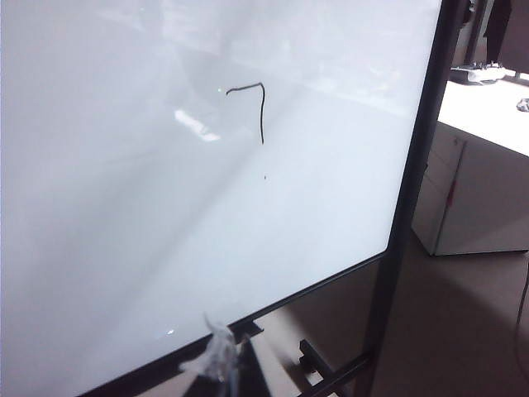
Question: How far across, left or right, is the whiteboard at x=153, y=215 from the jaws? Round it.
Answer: Left 13 cm.

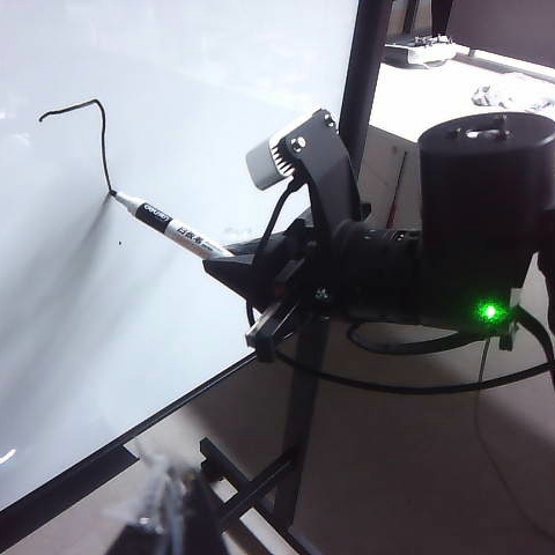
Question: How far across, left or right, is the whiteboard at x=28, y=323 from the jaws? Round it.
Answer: Left 15 cm.

